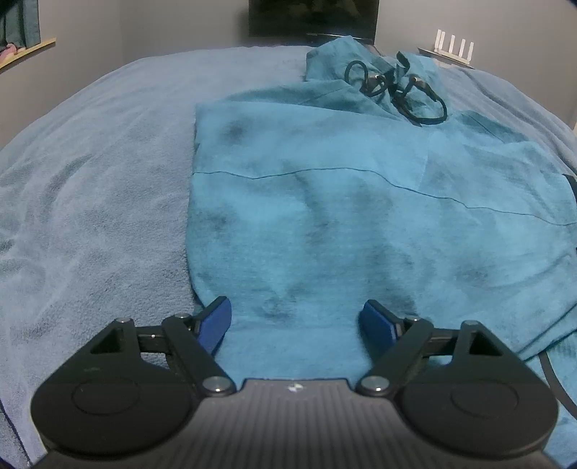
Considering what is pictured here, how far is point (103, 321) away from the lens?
0.15m

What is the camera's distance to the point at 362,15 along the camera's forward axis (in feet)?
3.90

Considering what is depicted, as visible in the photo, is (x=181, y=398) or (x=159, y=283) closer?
(x=181, y=398)

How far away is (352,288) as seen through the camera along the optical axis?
0.17 meters

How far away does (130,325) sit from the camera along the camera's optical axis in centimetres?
8.4

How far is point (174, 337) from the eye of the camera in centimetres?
8.1

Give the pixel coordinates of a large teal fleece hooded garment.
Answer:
[343,217]

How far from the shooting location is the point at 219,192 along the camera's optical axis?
0.675 feet

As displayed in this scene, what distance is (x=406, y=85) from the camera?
0.38m

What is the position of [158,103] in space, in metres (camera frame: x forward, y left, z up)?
(0.378, 0.236, 0.234)

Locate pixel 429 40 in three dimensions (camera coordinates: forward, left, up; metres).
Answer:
(1.314, -0.976, 1.409)

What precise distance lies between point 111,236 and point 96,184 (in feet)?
0.29

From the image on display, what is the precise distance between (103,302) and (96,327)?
0.072 feet

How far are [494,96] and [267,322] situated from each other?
36.11 inches

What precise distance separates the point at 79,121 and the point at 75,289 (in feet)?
1.34

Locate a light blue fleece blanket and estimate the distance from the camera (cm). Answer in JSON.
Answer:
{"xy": [90, 217], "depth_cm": 20.1}

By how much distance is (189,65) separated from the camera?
1.885ft

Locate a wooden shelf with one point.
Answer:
(26,51)

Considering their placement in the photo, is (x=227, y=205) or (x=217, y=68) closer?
(x=227, y=205)

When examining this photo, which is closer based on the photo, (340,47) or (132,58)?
(340,47)
